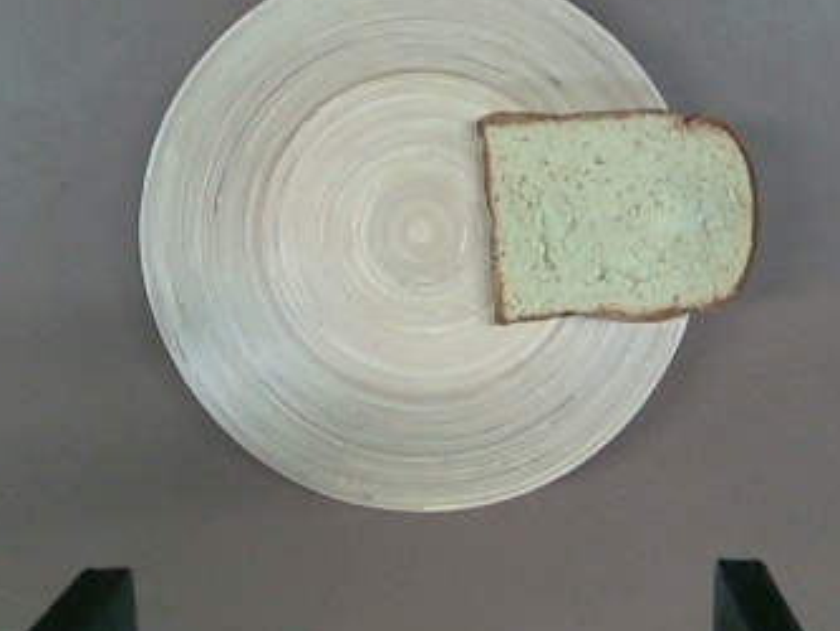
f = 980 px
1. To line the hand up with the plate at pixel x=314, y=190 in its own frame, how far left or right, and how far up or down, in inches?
Left 3.6 inches, up 1.6 inches.
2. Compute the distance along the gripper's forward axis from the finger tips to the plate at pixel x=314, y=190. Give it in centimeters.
39.5 centimeters.
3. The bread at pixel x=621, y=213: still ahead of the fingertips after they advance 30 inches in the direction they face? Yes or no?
No.
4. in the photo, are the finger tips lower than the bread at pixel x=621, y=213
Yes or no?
Yes.
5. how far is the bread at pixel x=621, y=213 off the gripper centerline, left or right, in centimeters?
Right 7.7 centimeters.
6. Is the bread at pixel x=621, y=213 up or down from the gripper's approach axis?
Up.
